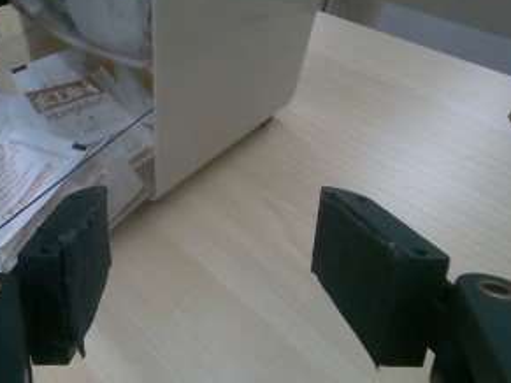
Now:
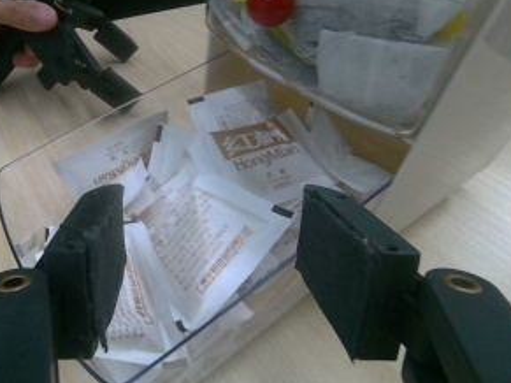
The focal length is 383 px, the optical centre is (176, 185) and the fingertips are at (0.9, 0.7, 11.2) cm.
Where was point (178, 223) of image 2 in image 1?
out of view
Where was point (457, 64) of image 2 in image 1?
out of view
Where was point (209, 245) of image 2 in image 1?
[17, 182]
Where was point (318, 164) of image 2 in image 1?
[125, 109]
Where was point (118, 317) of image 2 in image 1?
out of view
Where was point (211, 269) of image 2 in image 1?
[18, 201]
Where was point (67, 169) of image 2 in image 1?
out of view
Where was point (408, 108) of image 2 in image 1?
[135, 40]
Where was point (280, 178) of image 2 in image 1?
[89, 124]
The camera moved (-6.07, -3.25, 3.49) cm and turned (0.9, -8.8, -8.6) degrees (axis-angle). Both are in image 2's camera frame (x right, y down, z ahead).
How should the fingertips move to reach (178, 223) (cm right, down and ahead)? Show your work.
Match in image 1: out of view, so can't triangulate
Depth by eye ~ 15.4 cm
Right of the camera = (x - centre x) * depth / focal length = (178 - 176) * 15.4 / 383 = 0.1 cm
Down from the camera = (y - centre y) * depth / focal length = (223 - 185) * 15.4 / 383 = 1.5 cm
Offset = (right, down, depth) - fingertips = (0.1, 1.5, 15.4) - (0.9, 0.7, 11.2) = (-0.8, 0.8, 4.2) cm
Between the fingers? no
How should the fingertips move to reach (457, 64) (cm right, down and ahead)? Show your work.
Match in image 1: out of view, so can't triangulate
Depth by eye ~ 11.4 cm
Right of the camera ~ 8.5 cm
Down from the camera ~ -3.7 cm
Offset = (right, down, depth) - fingertips = (8.5, -3.7, 11.4) - (0.9, 0.7, 11.2) = (7.6, -4.4, 0.2) cm
Between the fingers? no
